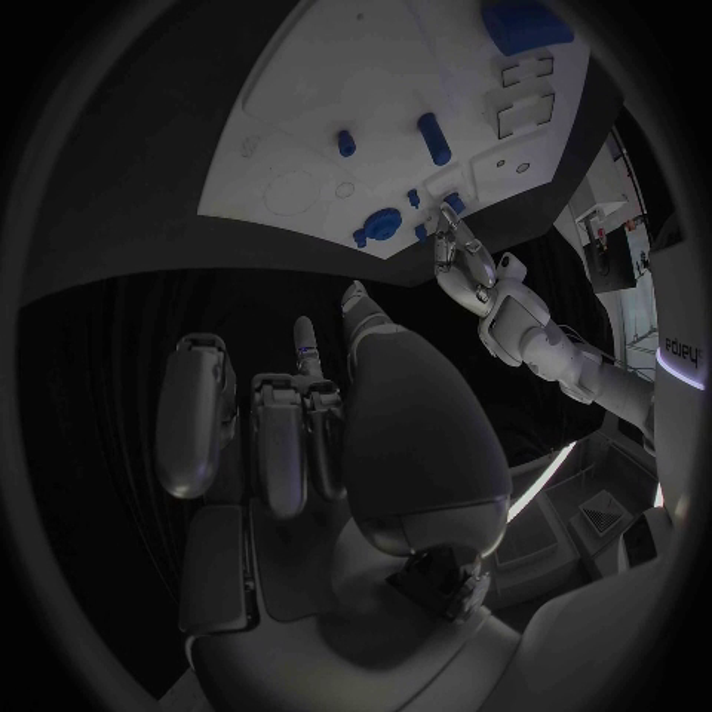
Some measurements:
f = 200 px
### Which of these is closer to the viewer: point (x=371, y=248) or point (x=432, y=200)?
Point (x=432, y=200).

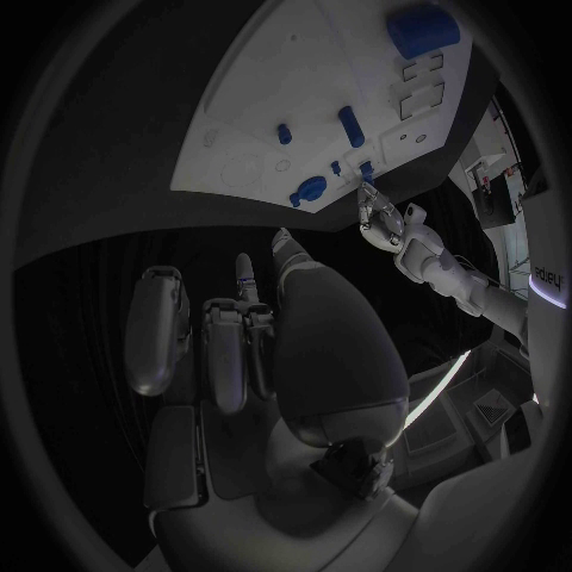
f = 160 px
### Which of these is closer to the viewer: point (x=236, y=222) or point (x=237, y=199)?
Point (x=237, y=199).

